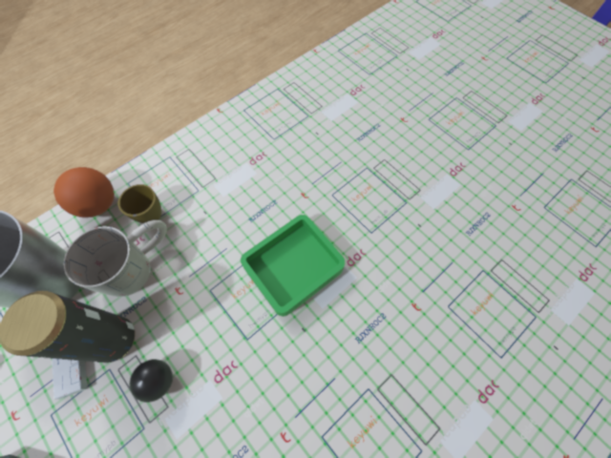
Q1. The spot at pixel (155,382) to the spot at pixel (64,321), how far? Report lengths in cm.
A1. 11.2 cm

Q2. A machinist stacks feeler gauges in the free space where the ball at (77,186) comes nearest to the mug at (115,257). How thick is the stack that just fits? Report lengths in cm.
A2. 4.8 cm

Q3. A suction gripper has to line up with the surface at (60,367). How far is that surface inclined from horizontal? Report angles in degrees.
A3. 0°

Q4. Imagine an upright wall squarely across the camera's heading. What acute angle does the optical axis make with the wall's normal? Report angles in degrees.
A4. 66°

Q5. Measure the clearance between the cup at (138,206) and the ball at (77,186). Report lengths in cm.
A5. 2.0 cm

